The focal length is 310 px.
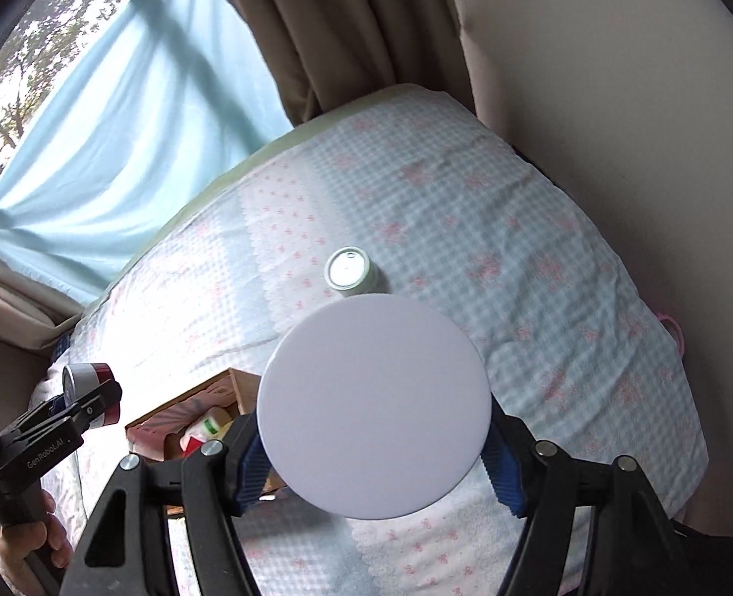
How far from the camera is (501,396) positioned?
33.7 centimetres

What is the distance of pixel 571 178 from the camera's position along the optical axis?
53.6cm

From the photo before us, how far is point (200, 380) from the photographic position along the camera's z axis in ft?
1.606

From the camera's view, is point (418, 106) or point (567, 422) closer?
point (567, 422)

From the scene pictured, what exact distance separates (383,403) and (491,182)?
0.482 metres

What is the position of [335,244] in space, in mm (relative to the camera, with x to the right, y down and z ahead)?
(-52, -89, 497)

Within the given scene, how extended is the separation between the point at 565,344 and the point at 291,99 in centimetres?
80.2

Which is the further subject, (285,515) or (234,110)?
(234,110)

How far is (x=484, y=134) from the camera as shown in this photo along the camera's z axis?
0.508 m

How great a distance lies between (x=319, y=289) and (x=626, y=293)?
0.473m

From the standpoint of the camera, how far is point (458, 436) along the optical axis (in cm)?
7.0

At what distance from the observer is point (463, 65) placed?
59.4 cm

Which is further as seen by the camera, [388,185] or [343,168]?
[343,168]

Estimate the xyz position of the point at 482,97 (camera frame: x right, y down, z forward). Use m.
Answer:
(0.309, -0.552, 0.656)

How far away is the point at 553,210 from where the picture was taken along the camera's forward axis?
401 millimetres

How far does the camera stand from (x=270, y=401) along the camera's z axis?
0.077 meters

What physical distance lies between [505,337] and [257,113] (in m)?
0.924
